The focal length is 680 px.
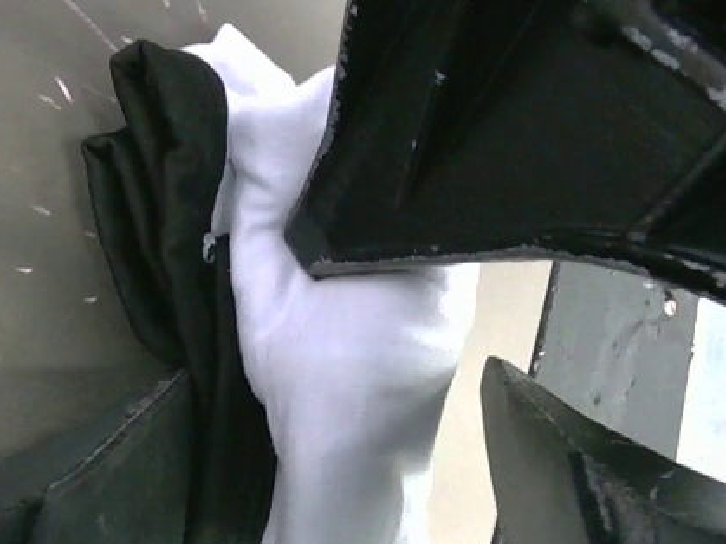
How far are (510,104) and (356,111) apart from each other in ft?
0.111

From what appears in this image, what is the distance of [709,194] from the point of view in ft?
0.250

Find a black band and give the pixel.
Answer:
[160,239]

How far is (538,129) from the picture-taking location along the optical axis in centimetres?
9.4

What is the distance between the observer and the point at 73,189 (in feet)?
0.442

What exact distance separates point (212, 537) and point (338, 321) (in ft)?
0.171

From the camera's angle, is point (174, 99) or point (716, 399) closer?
point (174, 99)

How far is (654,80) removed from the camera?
81 millimetres

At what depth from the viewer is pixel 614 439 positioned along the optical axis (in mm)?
99

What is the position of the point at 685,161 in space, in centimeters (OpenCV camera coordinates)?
(3.6, -1.2, 7.8)

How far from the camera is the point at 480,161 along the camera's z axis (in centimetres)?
10.3

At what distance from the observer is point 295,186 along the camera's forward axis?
139 millimetres

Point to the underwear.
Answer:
[342, 343]

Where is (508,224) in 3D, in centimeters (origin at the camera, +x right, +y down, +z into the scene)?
(2.1, -0.7, 9.9)

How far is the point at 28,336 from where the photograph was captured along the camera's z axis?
0.418 feet

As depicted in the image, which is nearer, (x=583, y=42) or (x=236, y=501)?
(x=583, y=42)

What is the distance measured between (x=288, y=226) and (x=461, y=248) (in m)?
0.044

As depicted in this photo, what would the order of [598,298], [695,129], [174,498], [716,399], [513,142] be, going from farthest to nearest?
1. [716,399]
2. [598,298]
3. [174,498]
4. [513,142]
5. [695,129]

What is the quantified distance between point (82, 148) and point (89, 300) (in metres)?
0.031
